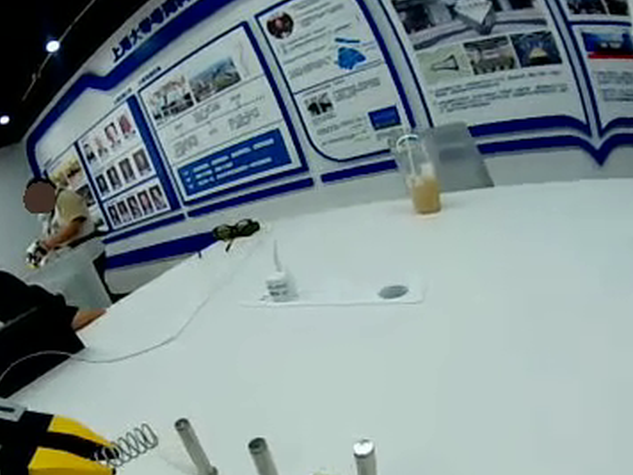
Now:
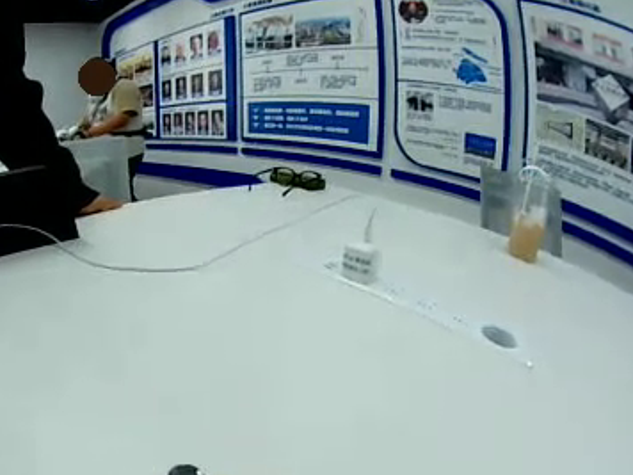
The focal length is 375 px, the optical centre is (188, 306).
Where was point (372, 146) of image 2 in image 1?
[296, 163]
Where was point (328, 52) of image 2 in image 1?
[225, 96]
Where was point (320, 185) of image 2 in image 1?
[255, 227]
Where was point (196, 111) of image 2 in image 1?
[135, 194]
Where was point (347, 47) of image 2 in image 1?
[239, 84]
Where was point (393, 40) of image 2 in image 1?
[275, 60]
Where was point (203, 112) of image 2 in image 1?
[142, 193]
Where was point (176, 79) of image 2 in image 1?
[107, 171]
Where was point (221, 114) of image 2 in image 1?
[158, 189]
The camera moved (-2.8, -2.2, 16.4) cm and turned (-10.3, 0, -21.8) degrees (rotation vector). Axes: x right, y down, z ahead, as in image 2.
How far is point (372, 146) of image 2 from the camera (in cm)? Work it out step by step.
In image 1: (296, 163)
Lens distortion: too large to triangulate
Depth ~ 187.9 cm
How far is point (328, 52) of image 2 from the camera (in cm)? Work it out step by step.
In image 1: (225, 96)
Lens distortion: too large to triangulate
Depth ~ 182.8 cm
